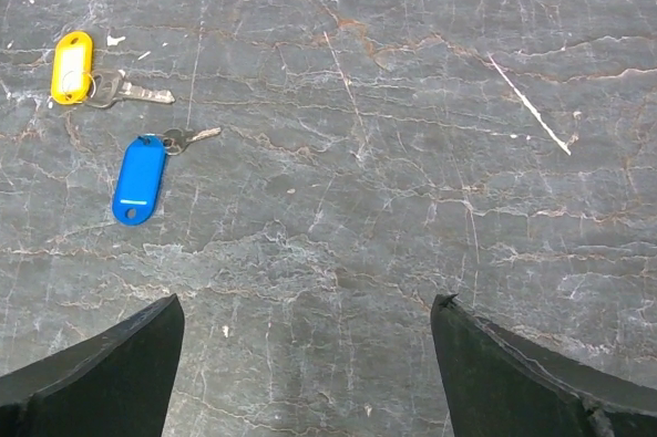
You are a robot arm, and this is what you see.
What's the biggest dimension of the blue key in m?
0.048
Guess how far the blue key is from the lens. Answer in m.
0.246
